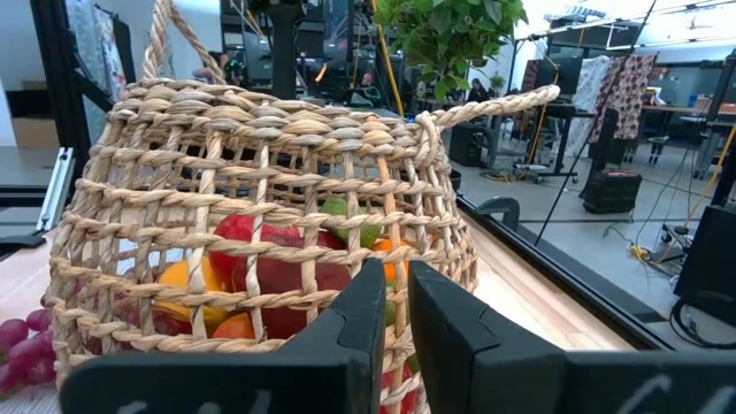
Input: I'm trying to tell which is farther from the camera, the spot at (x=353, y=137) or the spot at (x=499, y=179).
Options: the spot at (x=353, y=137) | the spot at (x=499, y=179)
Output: the spot at (x=499, y=179)
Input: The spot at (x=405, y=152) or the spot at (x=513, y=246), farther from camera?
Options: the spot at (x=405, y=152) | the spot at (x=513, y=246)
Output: the spot at (x=513, y=246)
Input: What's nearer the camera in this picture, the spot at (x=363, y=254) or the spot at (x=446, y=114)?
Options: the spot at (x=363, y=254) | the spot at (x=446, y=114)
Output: the spot at (x=363, y=254)
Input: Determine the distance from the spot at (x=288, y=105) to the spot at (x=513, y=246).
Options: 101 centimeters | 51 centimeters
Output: 51 centimeters
